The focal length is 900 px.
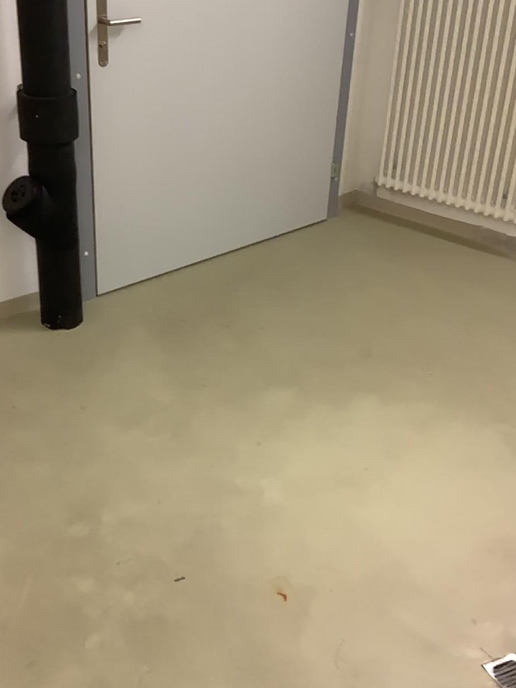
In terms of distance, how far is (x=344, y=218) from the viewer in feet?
14.3

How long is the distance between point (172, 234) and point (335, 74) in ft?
3.78

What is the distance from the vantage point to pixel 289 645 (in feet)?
6.48

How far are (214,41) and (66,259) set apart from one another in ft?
3.40

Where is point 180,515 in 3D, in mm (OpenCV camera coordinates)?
(-202, 447, 2333)

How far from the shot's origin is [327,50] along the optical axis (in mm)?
3851

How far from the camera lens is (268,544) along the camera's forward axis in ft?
7.42

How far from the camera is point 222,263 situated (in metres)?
3.74

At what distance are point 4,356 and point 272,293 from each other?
1093 mm

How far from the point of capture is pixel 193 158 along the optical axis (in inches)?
139

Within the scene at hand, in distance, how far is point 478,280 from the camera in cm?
373

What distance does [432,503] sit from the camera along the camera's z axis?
8.02 feet

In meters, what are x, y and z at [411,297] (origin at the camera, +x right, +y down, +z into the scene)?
(0.60, -0.18, 3.56)

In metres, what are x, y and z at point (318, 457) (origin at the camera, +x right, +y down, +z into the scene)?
(0.17, 0.32, 2.60)

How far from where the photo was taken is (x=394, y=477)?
2.53 meters
